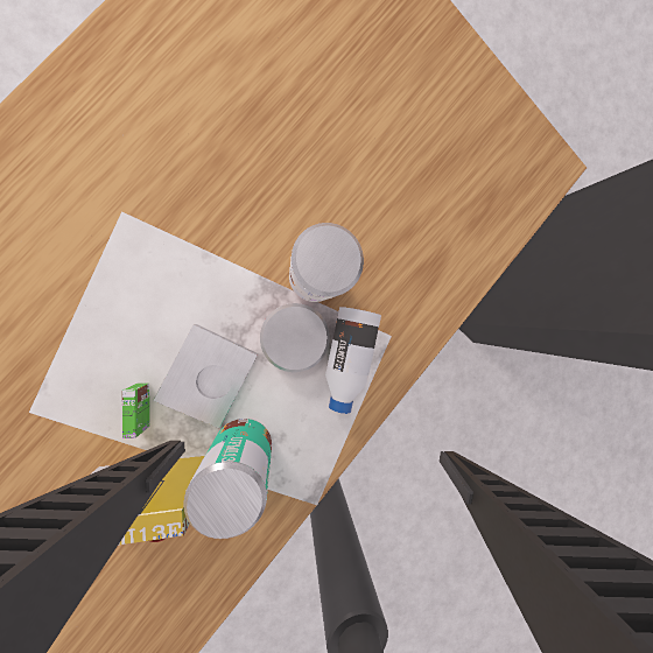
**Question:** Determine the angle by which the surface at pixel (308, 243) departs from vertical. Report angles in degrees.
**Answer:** 89

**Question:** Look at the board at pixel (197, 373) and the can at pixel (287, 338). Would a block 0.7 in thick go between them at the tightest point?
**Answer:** no

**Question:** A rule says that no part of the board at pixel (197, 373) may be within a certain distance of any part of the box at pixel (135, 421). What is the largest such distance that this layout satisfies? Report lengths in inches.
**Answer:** 0.3

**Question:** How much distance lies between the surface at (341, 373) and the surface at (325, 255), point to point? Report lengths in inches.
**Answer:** 5.7

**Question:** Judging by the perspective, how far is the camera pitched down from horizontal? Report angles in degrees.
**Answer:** 81

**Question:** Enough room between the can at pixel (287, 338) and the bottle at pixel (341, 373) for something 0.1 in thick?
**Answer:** yes

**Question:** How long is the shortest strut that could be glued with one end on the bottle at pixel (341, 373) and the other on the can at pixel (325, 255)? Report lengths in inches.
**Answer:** 0.7

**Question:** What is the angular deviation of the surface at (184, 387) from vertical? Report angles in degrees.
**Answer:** 90

